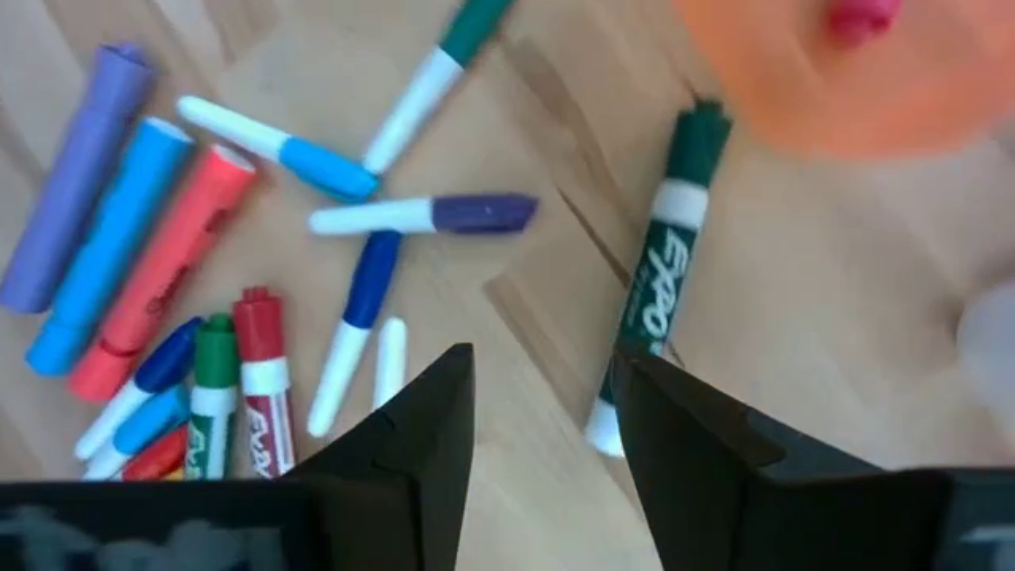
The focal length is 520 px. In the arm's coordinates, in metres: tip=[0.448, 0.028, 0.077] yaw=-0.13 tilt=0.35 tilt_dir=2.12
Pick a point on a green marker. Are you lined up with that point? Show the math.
Green marker: at (657, 294)
Spot straight below the gripper: (583, 315)
Gap right in the picture ≈ 0.026 m
Gap up in the picture ≈ 0.009 m
Picture right, in the arm's axes = (cos(yaw), sin(yaw)) = (cos(-0.13), sin(-0.13)) = (0.992, -0.130)
Picture up, in the arm's axes = (-sin(yaw), cos(yaw)) = (0.130, 0.992)
Move = gap right × picture right + gap up × picture up = 0.026 × (0.992, -0.130) + 0.009 × (0.130, 0.992) = (0.027, 0.006) m
New position = tip + move = (0.448, 0.028) + (0.027, 0.006) = (0.475, 0.034) m
Length of the move = √(0.027² + 0.006²) = 0.028 m
Lined up (within 0.02 m)? 0.028 ≥ 0.02, so no
